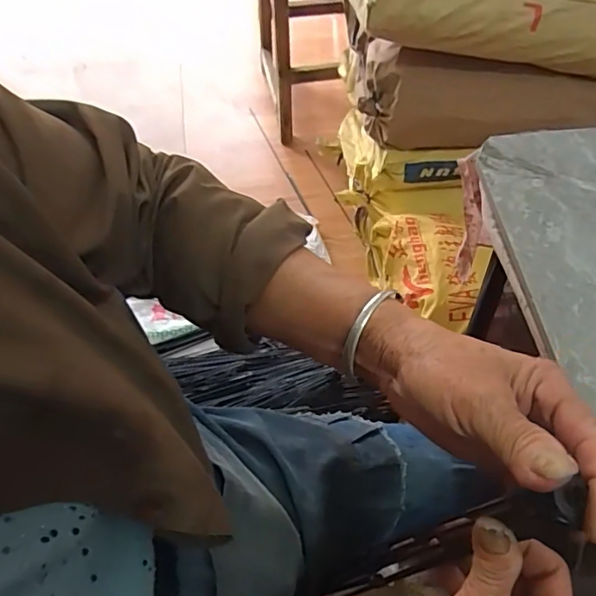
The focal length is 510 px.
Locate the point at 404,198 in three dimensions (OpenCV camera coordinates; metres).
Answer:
(0.281, -0.246, 1.325)

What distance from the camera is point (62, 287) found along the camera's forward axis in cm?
23.0

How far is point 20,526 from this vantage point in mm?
226

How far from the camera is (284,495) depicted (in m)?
0.48

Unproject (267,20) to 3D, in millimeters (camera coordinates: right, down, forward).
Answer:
(-66, -874, 1850)

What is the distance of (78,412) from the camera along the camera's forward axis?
22.2 cm

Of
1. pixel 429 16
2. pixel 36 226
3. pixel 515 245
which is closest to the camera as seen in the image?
pixel 36 226

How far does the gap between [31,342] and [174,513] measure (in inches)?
4.15

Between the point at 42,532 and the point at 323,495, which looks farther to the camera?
the point at 323,495

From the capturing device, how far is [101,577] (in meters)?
0.25

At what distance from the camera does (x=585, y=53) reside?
104.9 centimetres

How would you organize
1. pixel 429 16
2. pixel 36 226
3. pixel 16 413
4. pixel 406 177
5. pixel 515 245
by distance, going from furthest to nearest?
pixel 406 177 > pixel 429 16 > pixel 515 245 > pixel 36 226 > pixel 16 413

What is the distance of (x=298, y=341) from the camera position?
0.32 m

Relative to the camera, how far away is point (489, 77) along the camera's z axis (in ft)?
3.63

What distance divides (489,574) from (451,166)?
1120 mm

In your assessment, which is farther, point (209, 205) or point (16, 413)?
point (209, 205)

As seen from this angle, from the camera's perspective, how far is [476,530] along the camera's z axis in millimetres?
220

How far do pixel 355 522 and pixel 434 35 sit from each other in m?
0.87

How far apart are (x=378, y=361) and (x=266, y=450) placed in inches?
10.61

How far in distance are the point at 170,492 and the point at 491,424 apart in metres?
0.15

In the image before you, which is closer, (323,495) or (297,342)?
(297,342)

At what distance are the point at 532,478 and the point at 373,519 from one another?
0.33 m

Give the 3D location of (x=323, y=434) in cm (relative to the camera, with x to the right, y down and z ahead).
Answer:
(2.9, 14.5, 52.8)
